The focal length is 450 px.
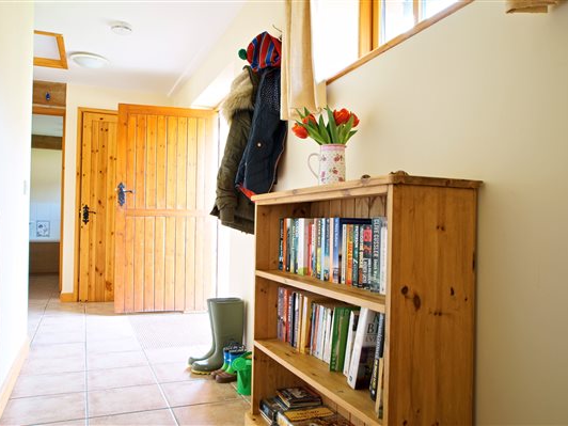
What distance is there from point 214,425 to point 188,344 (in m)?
1.31

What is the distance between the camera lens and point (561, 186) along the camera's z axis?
1.04 metres

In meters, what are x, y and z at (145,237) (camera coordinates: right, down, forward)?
(-1.28, 0.23, 4.17)

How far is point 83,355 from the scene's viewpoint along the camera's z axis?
9.57 feet

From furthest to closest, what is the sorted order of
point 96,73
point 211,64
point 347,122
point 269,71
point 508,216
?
point 96,73 → point 211,64 → point 269,71 → point 347,122 → point 508,216

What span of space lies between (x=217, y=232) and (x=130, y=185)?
933 millimetres

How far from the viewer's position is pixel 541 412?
3.54 ft

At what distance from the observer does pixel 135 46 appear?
12.3ft

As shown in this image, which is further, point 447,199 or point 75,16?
point 75,16

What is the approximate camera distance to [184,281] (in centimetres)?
427

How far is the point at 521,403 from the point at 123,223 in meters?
3.65

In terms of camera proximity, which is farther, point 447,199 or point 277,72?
point 277,72

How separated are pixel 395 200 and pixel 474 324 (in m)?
0.43

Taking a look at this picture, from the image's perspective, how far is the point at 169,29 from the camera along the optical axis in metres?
3.40

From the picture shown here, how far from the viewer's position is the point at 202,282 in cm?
432

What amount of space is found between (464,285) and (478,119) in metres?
0.45

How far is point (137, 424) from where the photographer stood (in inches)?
77.6

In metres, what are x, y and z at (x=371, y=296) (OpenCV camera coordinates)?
(0.25, 0.24, 1.32)

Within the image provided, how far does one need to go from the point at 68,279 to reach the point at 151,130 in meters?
1.94

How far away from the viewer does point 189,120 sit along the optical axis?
431 cm

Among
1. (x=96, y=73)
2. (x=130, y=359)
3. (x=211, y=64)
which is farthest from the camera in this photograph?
(x=96, y=73)

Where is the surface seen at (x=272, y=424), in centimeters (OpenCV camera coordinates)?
(-4, 84, 180)

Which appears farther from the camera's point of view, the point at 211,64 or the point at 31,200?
the point at 31,200
